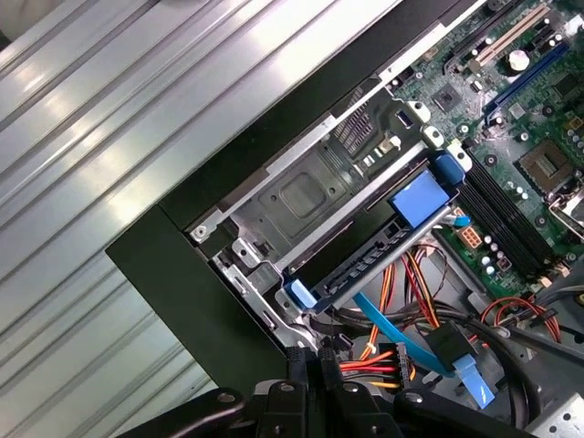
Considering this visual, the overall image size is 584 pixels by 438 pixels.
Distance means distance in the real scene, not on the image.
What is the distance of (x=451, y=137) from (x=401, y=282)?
0.477 ft

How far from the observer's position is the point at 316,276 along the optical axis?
0.651 ft

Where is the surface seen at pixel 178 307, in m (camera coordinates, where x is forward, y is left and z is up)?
(0.178, 0.056, -0.041)

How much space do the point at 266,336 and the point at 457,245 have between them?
9.25 inches

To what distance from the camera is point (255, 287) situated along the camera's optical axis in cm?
19.4

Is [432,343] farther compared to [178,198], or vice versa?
[178,198]

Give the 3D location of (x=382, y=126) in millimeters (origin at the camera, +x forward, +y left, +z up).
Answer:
(234, -59, 63)

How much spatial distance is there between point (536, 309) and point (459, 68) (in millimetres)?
229

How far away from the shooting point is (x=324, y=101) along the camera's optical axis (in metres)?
0.18

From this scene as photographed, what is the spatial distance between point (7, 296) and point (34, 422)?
12.5 centimetres

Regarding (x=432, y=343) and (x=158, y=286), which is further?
(x=158, y=286)

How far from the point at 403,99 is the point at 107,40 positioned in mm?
298

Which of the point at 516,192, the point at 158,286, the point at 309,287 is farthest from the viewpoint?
the point at 516,192

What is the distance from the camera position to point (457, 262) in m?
0.34

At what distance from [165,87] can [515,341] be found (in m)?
0.40

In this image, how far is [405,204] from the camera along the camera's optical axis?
7.72 inches

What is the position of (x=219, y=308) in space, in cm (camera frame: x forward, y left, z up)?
(17.8, 3.6, -4.2)

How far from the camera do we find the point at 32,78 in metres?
0.35

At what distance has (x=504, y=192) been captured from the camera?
0.33 meters

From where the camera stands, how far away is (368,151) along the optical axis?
11.28 inches

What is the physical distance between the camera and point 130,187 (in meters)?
0.35

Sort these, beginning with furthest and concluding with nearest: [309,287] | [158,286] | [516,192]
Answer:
[516,192] → [309,287] → [158,286]

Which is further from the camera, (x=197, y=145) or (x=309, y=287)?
(x=197, y=145)
